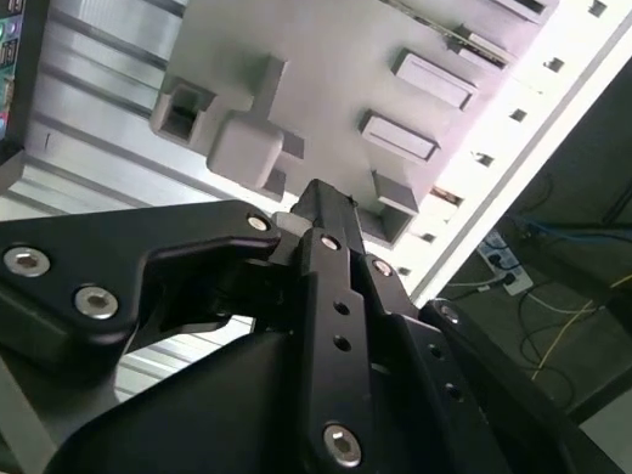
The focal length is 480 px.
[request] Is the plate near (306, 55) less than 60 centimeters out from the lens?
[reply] Yep.
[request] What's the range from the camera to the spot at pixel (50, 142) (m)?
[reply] Depth: 0.367 meters.
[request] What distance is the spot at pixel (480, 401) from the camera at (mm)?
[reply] 108 millimeters.
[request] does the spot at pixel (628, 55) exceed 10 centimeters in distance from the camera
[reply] Yep.
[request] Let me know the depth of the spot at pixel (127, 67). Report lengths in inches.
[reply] I'd estimate 13.3 inches.
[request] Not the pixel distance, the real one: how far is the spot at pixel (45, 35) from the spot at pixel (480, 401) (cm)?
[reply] That's roughly 36.0 centimeters.
